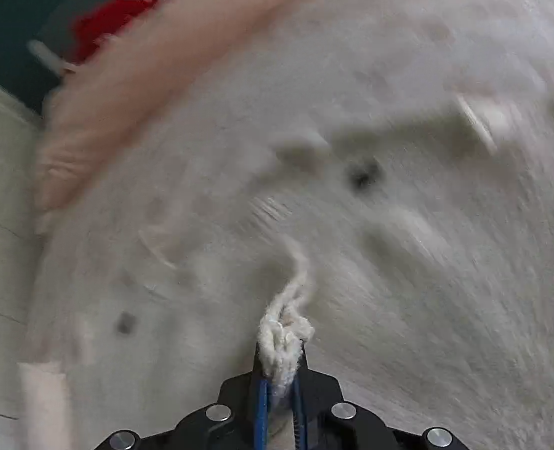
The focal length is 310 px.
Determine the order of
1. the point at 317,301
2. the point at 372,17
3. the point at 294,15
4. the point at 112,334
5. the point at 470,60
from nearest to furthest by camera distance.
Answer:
the point at 317,301 → the point at 470,60 → the point at 112,334 → the point at 372,17 → the point at 294,15

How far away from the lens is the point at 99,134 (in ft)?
1.878

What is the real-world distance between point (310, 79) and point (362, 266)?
0.729 ft

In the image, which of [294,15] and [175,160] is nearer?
[175,160]

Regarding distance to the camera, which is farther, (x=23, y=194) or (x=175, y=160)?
(x=23, y=194)

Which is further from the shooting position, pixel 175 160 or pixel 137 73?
pixel 137 73

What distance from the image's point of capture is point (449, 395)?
0.302 ft

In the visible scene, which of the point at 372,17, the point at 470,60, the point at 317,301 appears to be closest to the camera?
the point at 317,301

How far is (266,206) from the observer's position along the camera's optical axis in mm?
206

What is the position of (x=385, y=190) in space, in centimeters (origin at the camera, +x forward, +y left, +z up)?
(15.7, -5.7, 2.0)

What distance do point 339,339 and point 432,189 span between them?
88 millimetres

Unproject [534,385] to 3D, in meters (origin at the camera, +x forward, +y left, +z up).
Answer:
(0.073, -0.097, -0.054)

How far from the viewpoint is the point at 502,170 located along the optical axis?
13.1 cm

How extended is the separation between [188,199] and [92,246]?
22.0 centimetres

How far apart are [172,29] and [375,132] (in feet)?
1.723

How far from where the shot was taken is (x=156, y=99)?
0.556 m

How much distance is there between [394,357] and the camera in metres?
0.112

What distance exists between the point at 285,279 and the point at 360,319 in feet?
0.162

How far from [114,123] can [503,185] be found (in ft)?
2.159

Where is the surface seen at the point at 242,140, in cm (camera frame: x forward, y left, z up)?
(29.1, 3.3, 8.2)

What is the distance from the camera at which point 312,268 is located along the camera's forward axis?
0.158 meters

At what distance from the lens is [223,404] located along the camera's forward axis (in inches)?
3.13

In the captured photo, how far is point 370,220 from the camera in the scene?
15.4 cm
